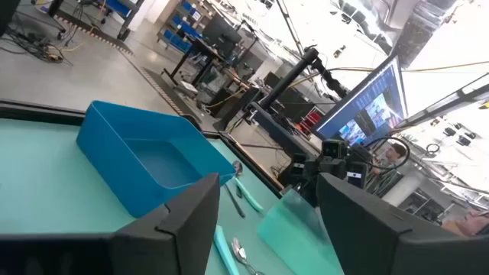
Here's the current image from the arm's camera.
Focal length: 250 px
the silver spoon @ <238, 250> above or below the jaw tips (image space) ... below
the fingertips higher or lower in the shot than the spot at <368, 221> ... higher
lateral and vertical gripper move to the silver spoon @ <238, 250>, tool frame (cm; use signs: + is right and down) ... (-2.4, 26.1)
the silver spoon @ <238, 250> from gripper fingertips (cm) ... 34.8
